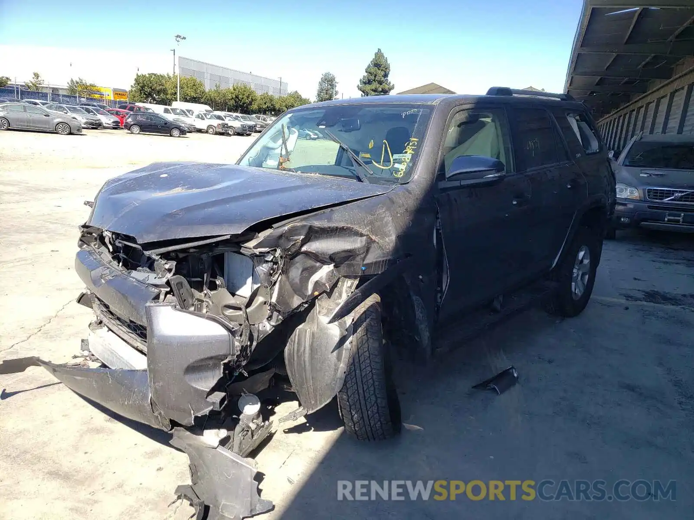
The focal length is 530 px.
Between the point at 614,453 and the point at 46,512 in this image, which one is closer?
the point at 46,512

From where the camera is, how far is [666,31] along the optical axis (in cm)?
1399

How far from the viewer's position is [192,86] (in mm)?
61781

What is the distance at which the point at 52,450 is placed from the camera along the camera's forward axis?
2.94 meters

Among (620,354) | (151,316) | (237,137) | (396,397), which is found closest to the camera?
(151,316)

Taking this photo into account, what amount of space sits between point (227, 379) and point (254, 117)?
50496 mm

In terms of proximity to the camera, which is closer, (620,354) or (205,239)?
(205,239)

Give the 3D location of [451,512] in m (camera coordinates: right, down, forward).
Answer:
(0.52, 1.26, 2.63)

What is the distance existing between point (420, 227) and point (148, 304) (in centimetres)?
151

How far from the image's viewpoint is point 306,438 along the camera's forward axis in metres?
3.15

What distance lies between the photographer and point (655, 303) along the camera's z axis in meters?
5.86

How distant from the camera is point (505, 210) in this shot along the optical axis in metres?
3.76

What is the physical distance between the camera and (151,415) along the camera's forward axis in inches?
97.5

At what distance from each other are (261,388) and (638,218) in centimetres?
806

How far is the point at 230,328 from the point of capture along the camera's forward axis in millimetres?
2383

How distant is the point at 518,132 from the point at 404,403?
7.42 feet

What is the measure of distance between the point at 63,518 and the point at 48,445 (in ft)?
2.14

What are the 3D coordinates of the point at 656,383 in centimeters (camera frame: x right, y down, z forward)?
(235, 94, 403)

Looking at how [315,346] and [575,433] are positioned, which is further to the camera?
[575,433]

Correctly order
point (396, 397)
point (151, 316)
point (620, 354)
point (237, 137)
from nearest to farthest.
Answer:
point (151, 316) < point (396, 397) < point (620, 354) < point (237, 137)

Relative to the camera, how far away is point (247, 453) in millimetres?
2717

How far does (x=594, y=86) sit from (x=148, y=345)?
27064 millimetres

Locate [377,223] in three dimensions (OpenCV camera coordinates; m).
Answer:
(0.16, -0.19, 2.77)
